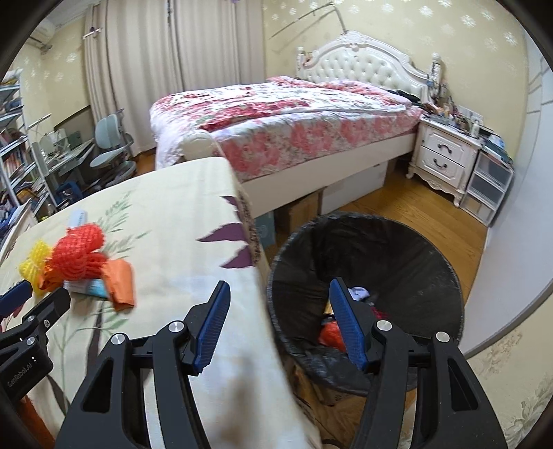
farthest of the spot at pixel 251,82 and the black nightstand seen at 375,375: not found
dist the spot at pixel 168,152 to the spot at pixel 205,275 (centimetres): 54.1
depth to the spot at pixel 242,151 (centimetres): 63.3
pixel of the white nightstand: 446,162
